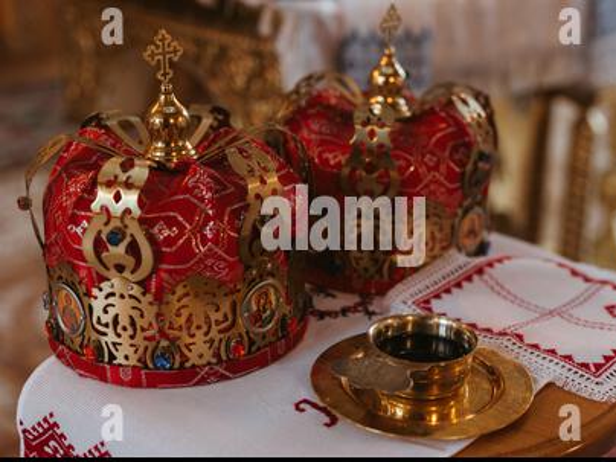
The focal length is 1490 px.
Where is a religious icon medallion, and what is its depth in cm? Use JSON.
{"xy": [69, 310], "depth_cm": 112.7}
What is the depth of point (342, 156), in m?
1.239
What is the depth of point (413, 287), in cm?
124.2
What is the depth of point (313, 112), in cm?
129.0
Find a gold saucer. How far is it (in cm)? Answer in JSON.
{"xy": [430, 418], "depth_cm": 107.1}
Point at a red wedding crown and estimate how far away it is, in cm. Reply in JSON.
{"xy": [163, 244], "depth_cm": 108.6}
